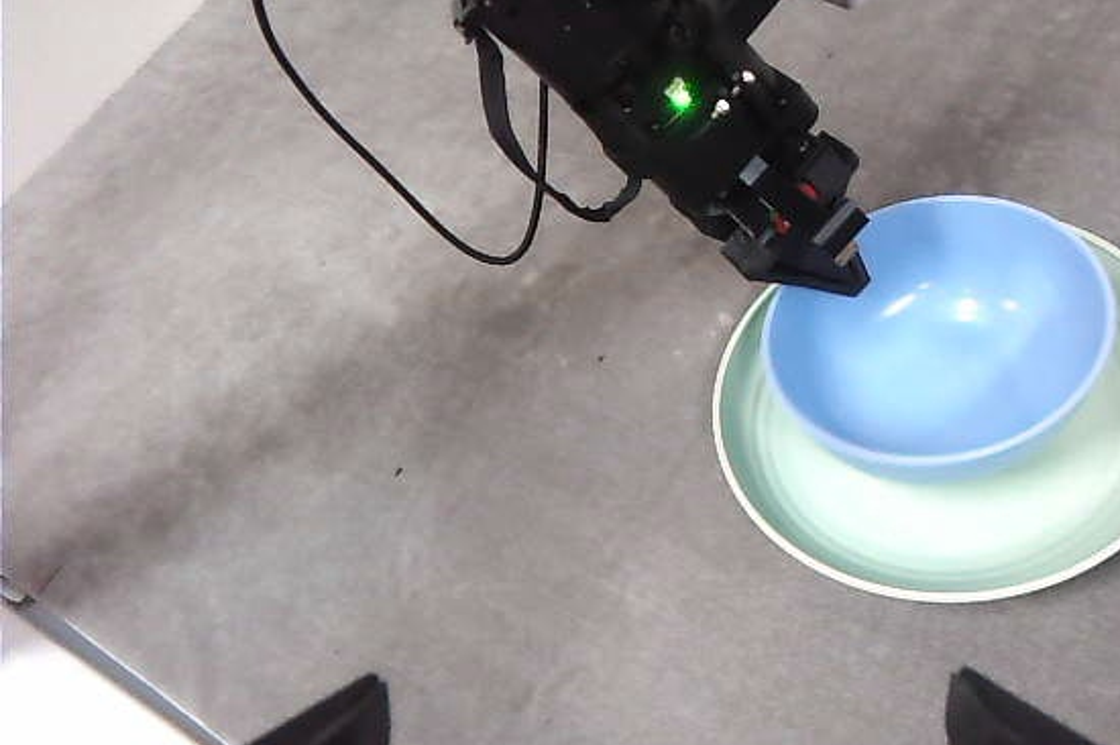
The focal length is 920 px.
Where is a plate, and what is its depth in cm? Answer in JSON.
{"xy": [978, 534], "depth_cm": 38.0}
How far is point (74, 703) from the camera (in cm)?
46.5
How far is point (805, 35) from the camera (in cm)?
56.5
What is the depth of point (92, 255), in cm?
65.2
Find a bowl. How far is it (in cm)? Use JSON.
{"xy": [937, 324], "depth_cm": 43.2}
